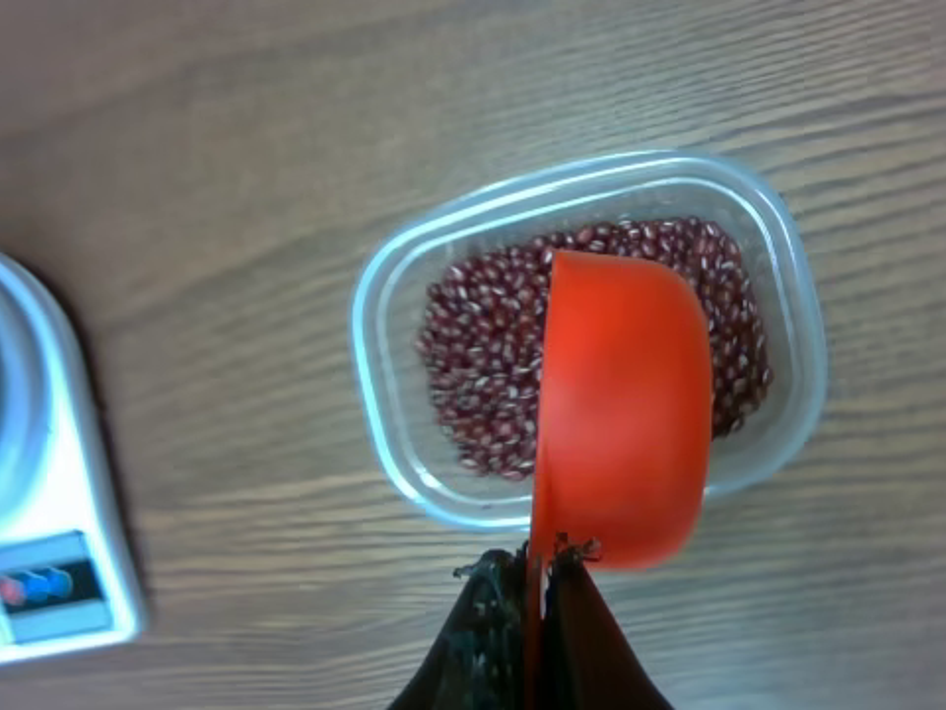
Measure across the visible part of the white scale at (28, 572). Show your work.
Actual span ≈ 19.8 cm
Opposite edges: (32, 277), (32, 657)
Span in the image = 657 - 277 = 380 px
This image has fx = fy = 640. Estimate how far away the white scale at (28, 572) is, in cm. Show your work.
Distance from the camera = focal length * actual span / span in the image = 640 * 19.8 / 380 = 33.3 cm
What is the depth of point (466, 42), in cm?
29.4
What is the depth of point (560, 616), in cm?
7.2
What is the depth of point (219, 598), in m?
0.327
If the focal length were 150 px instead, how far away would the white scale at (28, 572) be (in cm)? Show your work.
Distance from the camera = focal length * actual span / span in the image = 150 * 19.8 / 380 = 7.8 cm
